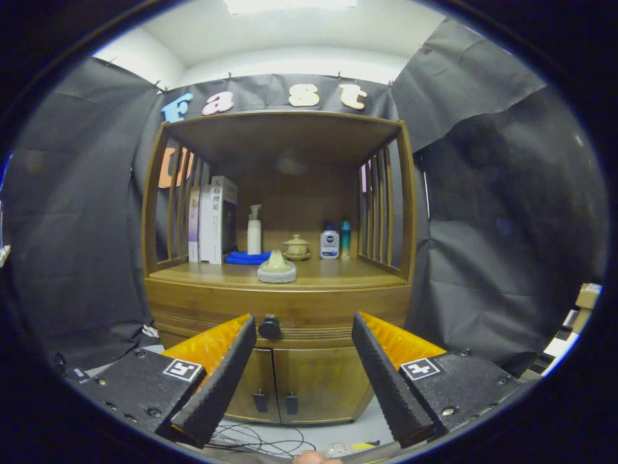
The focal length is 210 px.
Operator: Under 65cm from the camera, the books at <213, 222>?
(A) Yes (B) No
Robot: A
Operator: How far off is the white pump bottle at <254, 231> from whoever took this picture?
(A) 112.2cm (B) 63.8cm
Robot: B
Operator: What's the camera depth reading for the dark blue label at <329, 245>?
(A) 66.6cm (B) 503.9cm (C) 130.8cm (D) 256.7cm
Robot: A
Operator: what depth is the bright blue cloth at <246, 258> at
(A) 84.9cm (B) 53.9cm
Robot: B
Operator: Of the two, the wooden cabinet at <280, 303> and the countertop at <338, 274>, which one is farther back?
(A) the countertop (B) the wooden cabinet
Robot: A
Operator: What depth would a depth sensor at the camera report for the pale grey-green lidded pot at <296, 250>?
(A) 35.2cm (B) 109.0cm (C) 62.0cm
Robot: C
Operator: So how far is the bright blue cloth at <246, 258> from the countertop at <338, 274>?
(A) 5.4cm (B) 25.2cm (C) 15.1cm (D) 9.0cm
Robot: B
